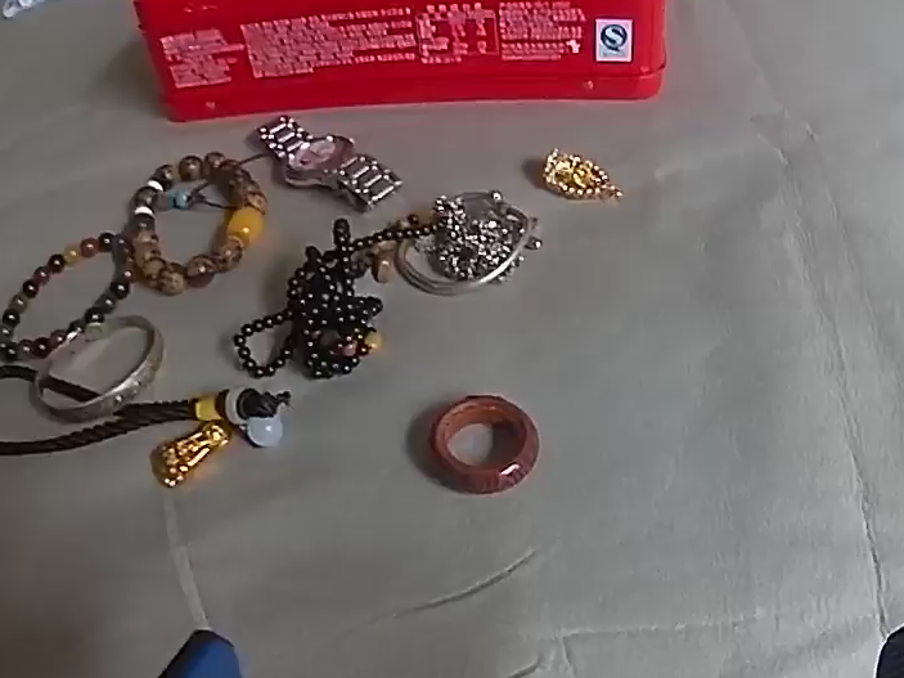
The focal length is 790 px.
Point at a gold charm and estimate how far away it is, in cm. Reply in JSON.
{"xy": [575, 178], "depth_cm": 28.7}
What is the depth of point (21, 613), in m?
0.18
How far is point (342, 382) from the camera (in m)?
0.23
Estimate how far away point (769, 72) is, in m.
0.35
